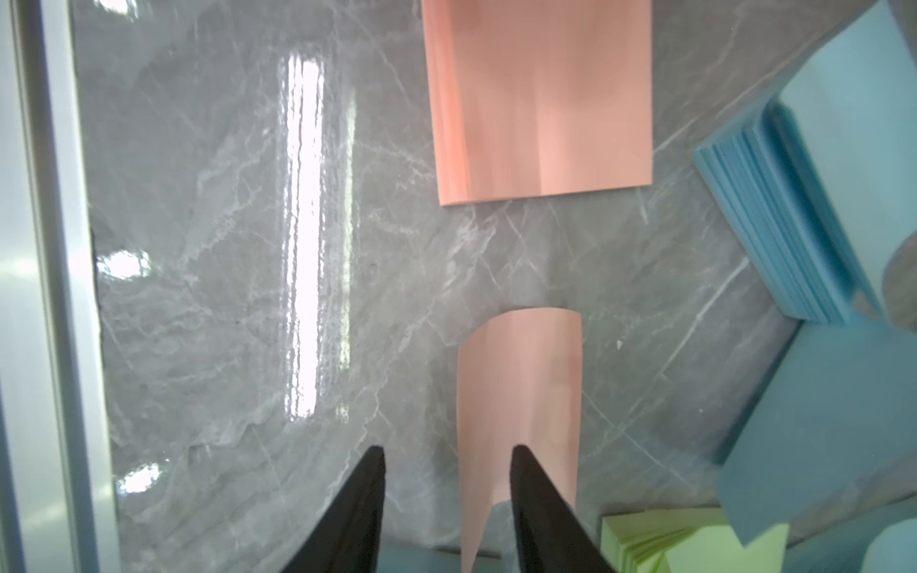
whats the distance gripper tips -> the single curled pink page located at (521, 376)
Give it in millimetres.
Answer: ~46 mm.
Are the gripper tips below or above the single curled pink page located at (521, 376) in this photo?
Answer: Below.
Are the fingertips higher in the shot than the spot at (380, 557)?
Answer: Yes.
